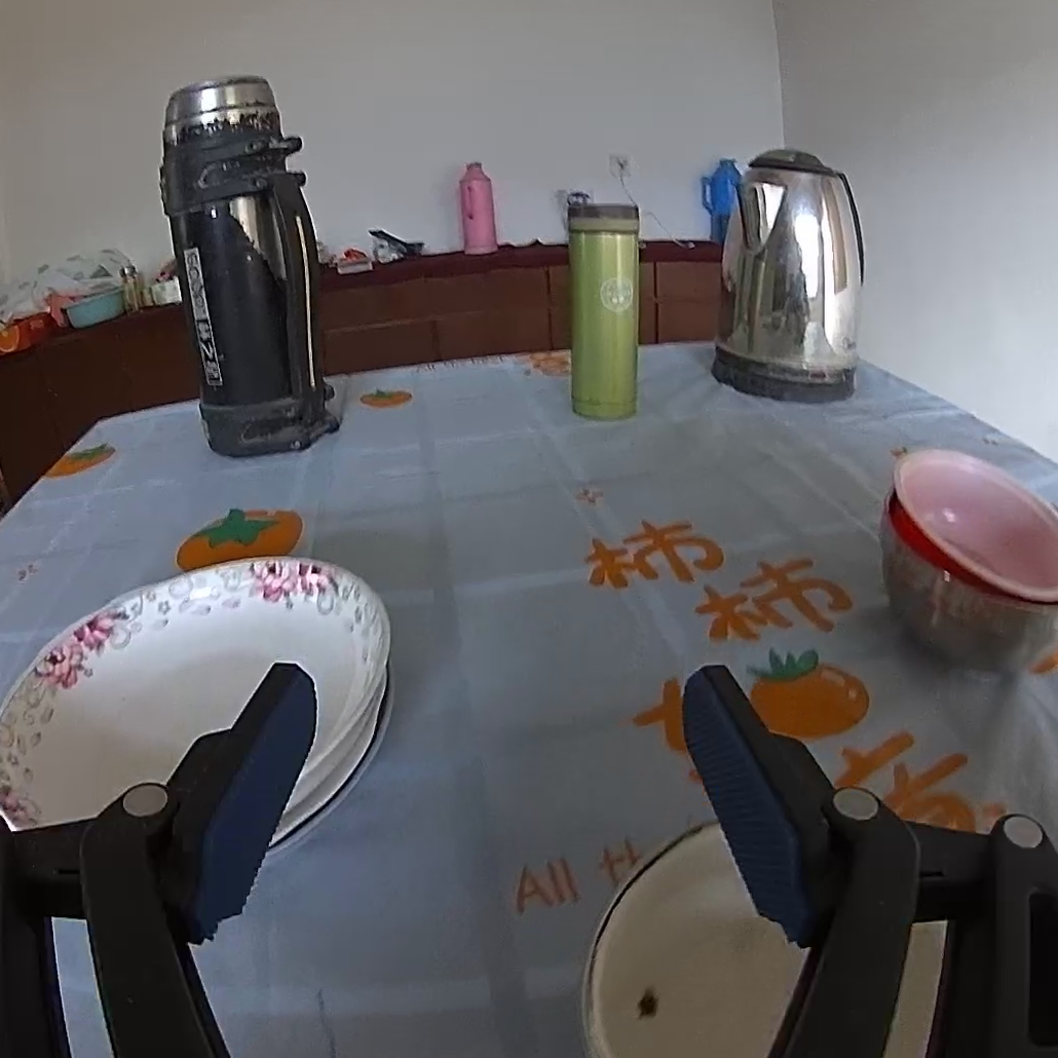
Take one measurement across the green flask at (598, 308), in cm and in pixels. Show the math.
Actual size ≈ 5.8 cm
Edge pixels: (569, 308), (638, 308)
Apparent size = 638 − 569 = 69 px
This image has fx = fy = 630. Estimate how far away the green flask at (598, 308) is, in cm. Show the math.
Distance from the camera = focal length × actual size ÷ apparent size = 630 × 5.8 ÷ 69 = 53.0 cm
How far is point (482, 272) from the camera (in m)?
2.110
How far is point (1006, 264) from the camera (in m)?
1.288
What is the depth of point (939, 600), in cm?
21.7
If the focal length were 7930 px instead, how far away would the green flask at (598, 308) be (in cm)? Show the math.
Distance from the camera = focal length × actual size ÷ apparent size = 7930 × 5.8 ÷ 69 = 666.6 cm
